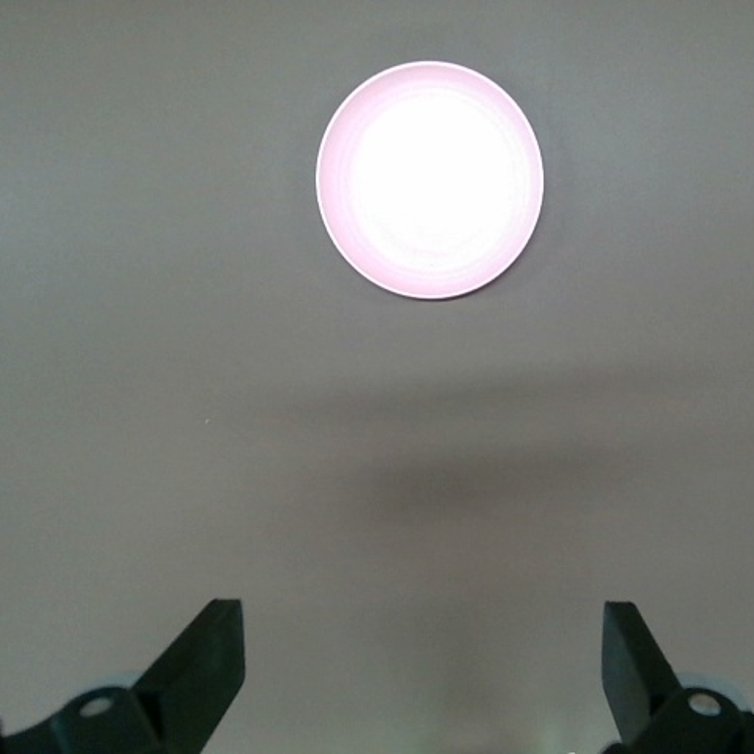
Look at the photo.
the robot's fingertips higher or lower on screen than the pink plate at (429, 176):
lower
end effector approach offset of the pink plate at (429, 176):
39 centimeters
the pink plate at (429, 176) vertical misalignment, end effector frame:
up by 21 centimeters
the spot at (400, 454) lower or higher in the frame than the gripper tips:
higher
